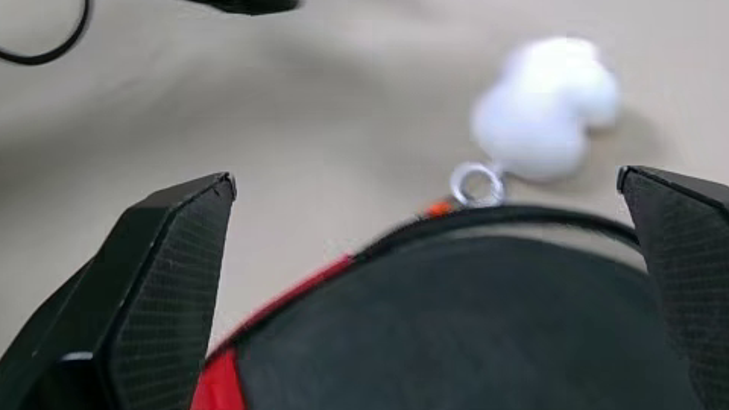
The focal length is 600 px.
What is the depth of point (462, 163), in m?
0.281
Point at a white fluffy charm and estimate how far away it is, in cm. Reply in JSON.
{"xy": [556, 94], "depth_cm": 26.4}
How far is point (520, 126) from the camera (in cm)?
26.5
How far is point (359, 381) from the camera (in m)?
0.195
